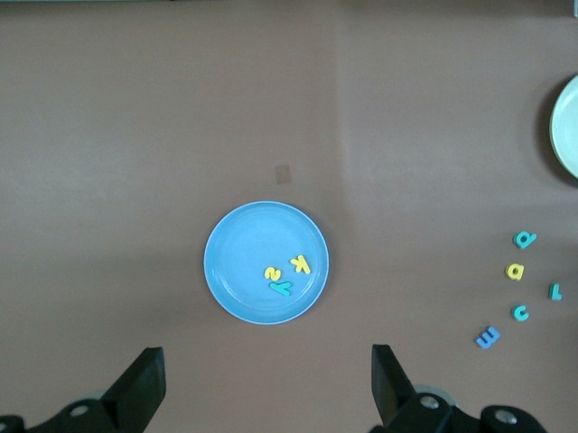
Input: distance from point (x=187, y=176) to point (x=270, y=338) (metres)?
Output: The distance is about 0.301 metres.
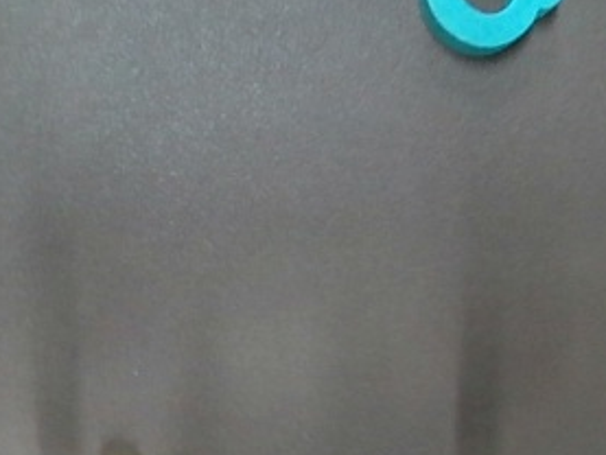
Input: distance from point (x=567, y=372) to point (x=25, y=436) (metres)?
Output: The distance is about 0.116 metres.
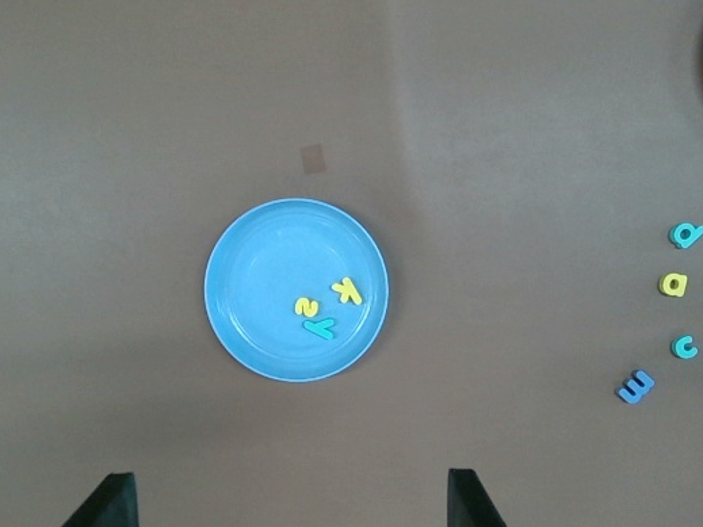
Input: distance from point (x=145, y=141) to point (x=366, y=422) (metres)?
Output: The distance is about 0.398 metres.
